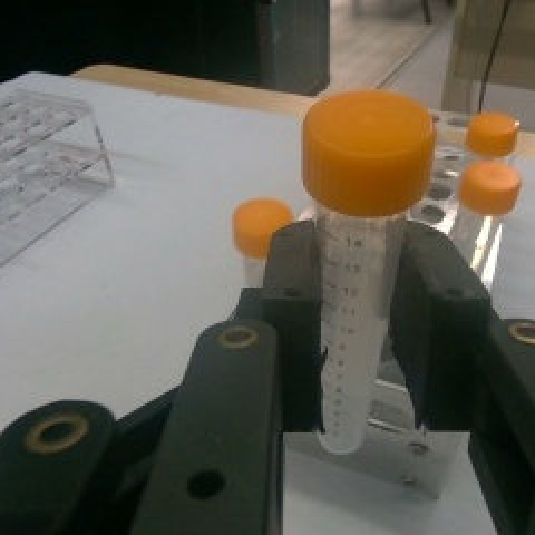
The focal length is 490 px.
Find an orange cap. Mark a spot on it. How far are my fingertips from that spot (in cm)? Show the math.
Where the fingertips would meet: pixel (358, 295), depth ≈ 11.2 cm
Orange cap: pixel (264, 215), depth ≈ 16.3 cm
Forward = object depth - fingertip depth = 16.3 - 11.2 = 5.1 cm
Right of the fingertips ≈ -2.8 cm
Down from the fingertips ≈ -2.4 cm
Total distance = sqrt(forward^2 + right^2 + down^2) = sqrt(5.1^2 + (-2.8)^2 + (-2.4)^2) = 6.3 cm
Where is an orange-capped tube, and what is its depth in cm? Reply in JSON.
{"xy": [368, 134], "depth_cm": 6.3}
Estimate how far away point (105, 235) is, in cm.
36.4
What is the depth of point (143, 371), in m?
0.272
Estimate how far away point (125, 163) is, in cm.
44.5
